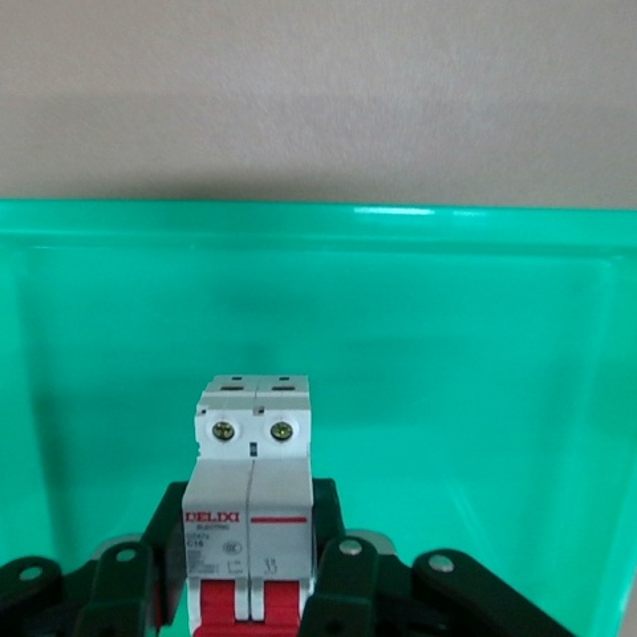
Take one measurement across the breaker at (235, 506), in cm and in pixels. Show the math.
Physical span ~ 3.5 cm
Edges: (182, 506), (312, 506)
Span in the image = 312 - 182 = 130 px
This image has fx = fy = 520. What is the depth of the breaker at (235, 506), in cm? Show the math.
Depth = focal length * physical span / span in the image = 520 * 3.5 / 130 = 14.0 cm
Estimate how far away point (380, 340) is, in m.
0.25
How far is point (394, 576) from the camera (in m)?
0.11
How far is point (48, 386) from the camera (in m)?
0.26
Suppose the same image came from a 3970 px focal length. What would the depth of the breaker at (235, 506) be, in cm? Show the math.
Depth = focal length * physical span / span in the image = 3970 * 3.5 / 130 = 106.9 cm
